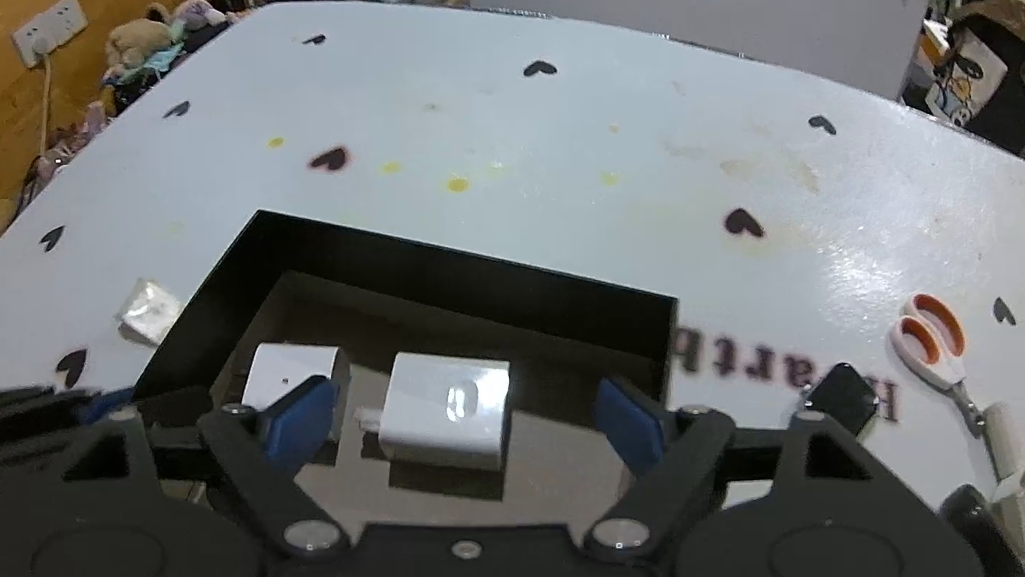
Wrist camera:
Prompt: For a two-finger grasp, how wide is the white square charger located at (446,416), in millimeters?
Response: 51 mm, roughly.

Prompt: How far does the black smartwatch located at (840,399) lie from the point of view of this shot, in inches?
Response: Its depth is about 8.2 in.

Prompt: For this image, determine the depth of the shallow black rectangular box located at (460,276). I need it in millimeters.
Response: The depth is 226 mm.

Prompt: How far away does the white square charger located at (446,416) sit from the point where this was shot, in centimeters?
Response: Depth: 20.9 cm.

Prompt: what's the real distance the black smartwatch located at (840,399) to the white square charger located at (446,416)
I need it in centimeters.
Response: 19.5 cm

